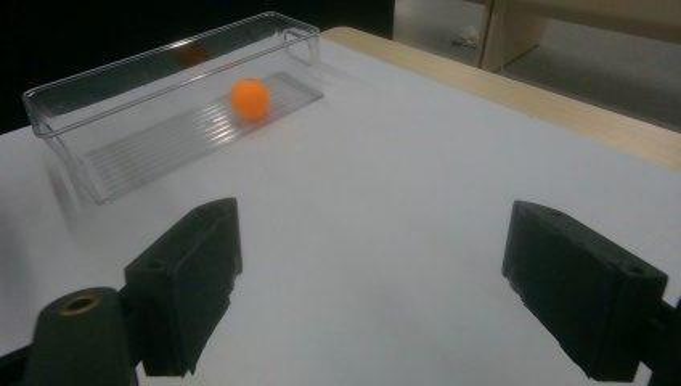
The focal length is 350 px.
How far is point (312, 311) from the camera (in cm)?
21.7
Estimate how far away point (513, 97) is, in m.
0.40
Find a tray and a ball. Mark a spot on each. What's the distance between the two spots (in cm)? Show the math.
Tray: pixel (105, 172), depth: about 32.5 cm
Ball: pixel (249, 98), depth: about 34.0 cm
Offset in the image plane: about 15.1 cm
Depth offset = 34.0 - 32.5 = 1.5 cm
Distance = sqrt(offset in the image plane^2 + depth offset^2) = sqrt(15.1^2 + 1.5^2) = 15.2 cm
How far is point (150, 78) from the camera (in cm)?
35.6
